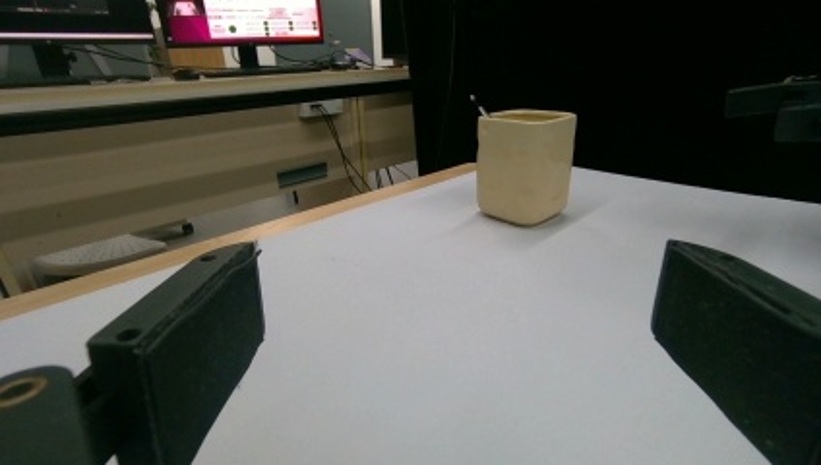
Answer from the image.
Would you mind estimating how wide the cup at (525, 136) is? A rough figure will do.
=> 4 in
Along the viewing direction, how far away is the cup at (525, 136)? A rough figure will do.
=> 16 in
